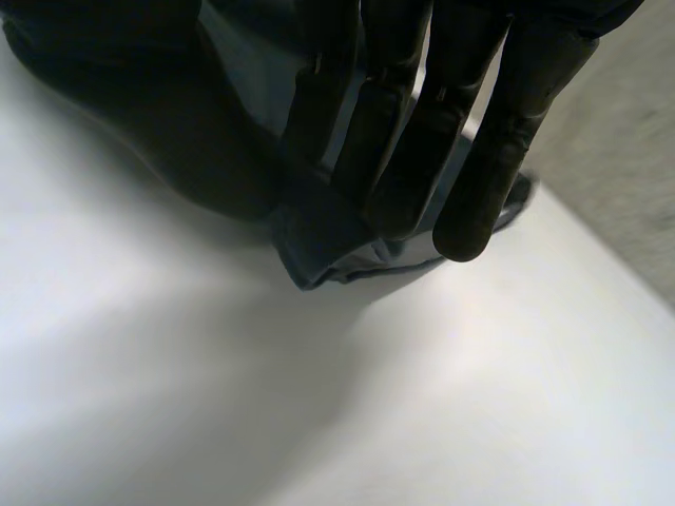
is the spot at pixel (640,378) closer than 0.5 m to the camera
Format: JSON
=> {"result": true}
In this picture, how far from the camera is the spot at pixel (612,147) in m? No need to be exact. Format: JSON
=> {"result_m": 0.56}
What is the true 3D distance from the spot at pixel (640,378) to the spot at pixel (65,235) in m? No need to be exact. Format: JSON
=> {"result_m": 0.43}
Which one is less deep in the scene, the spot at pixel (566,258) or the spot at pixel (579,346)? Format: JSON
=> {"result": "spot at pixel (579,346)"}
Please report the distance between the lens and the spot at pixel (50,239). Give it in m. No need to be exact. Format: JSON
=> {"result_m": 0.17}
